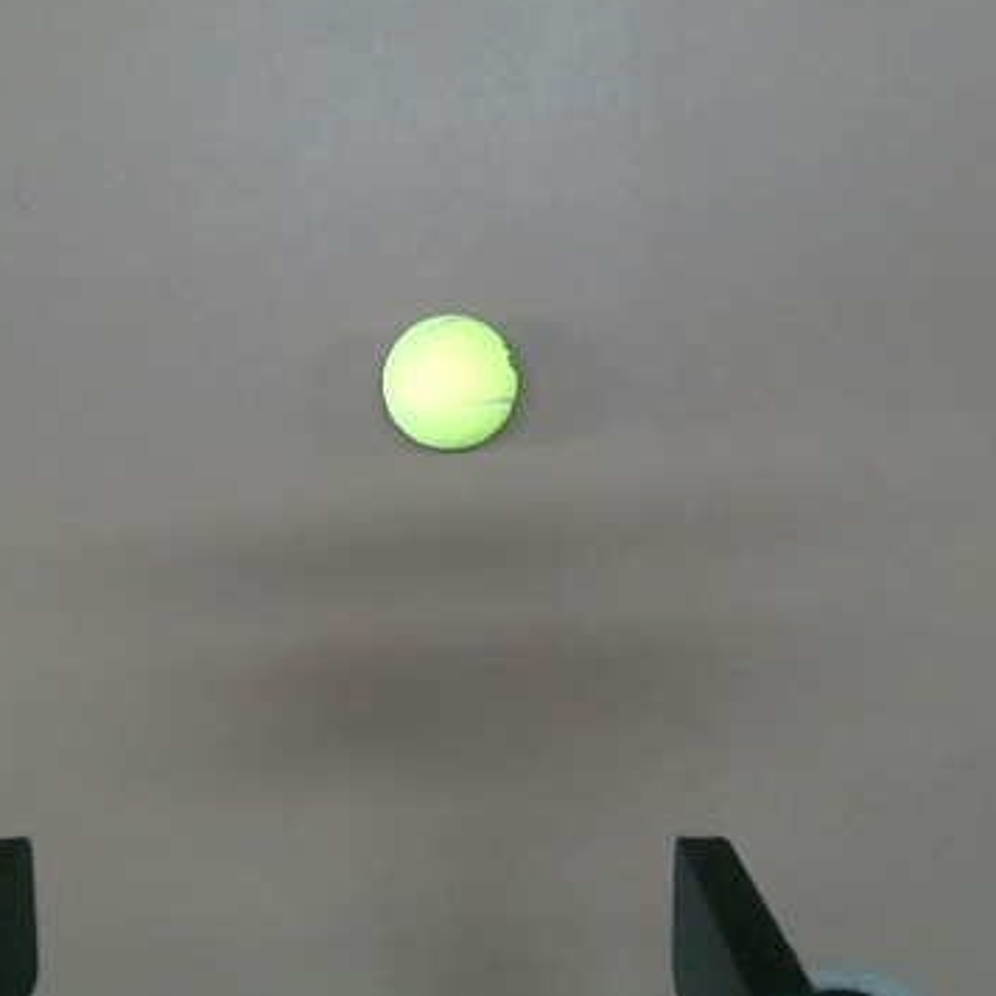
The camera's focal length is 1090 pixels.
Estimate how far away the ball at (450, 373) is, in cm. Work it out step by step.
Real size: about 6.7 cm
Edge pixels: (450, 314), (450, 451)
Size in the image = 451 - 314 = 137 px
Distance from the camera = focal length * real size / size in the image = 1090 * 6.7 / 137 = 53.3 cm
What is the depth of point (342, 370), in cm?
56.5
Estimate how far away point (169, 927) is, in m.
0.62
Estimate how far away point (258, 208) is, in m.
0.55
